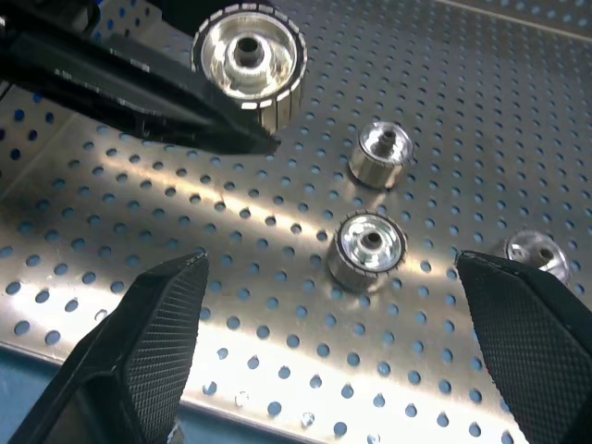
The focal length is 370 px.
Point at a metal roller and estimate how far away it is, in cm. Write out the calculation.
Pixel: (250, 50)
Edge pixels: (209, 17), (302, 94)
Span in the image = sqrt((302 - 209)**2 + (94 - 17)**2) = 121 px
Actual span ~ 4.5 cm
Depth = focal length * actual span / span in the image = 370 * 4.5 / 121 = 13.8 cm
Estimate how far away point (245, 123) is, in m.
0.132
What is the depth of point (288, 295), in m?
0.234
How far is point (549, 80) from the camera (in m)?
0.386
